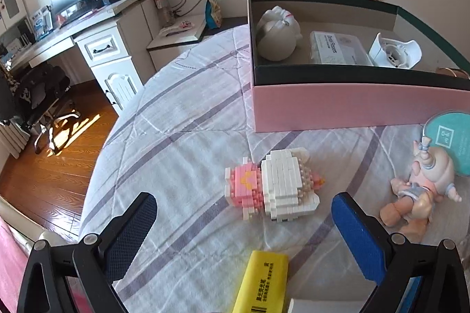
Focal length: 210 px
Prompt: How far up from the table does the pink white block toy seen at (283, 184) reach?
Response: I'd say 2.5 cm.

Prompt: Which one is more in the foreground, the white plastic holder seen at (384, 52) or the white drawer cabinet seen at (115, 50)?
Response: The white plastic holder sits closer.

